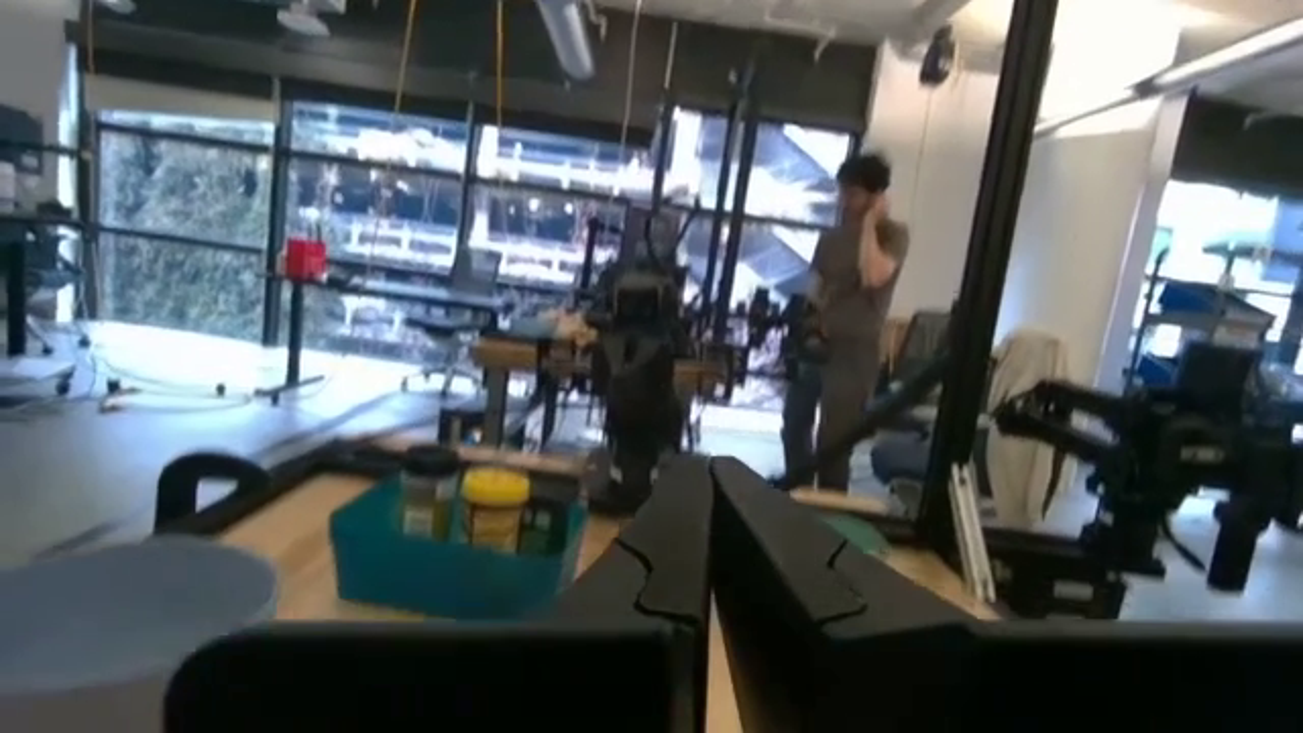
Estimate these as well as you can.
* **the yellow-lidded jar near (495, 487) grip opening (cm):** 4.1
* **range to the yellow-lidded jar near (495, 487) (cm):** 48.3
